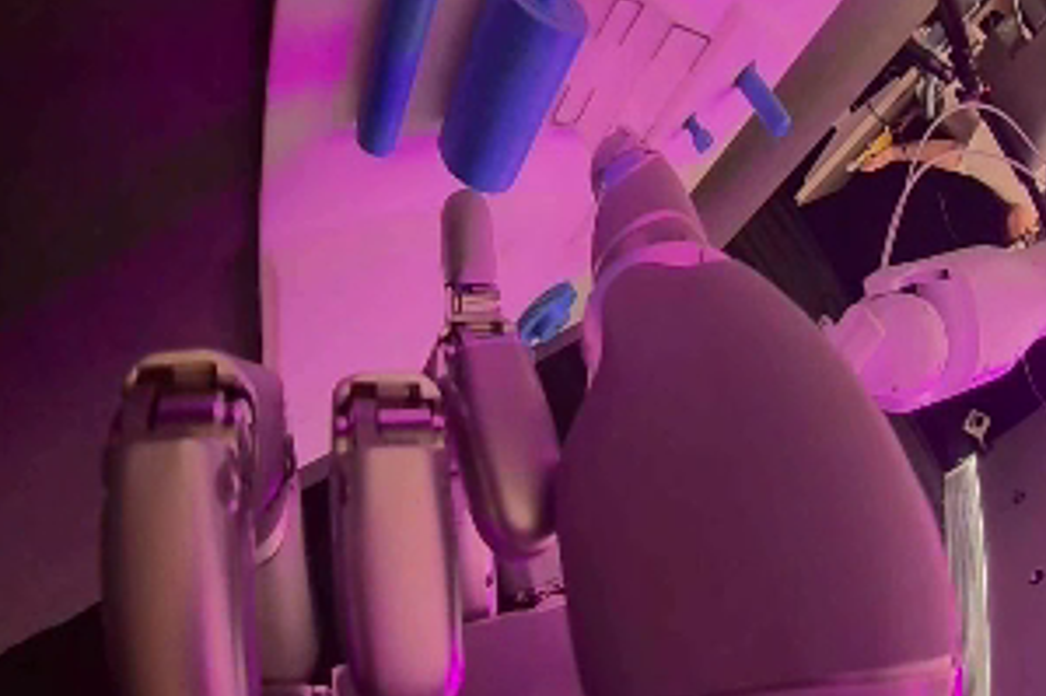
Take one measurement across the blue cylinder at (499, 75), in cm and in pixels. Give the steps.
True size ~ 2.8 cm
Edges: (467, 61), (553, 100)
Apparent size = sqrt((553 - 467)**2 + (100 - 61)**2) = 94 px
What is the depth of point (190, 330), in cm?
15.3
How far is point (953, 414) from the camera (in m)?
2.368
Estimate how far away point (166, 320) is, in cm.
14.0
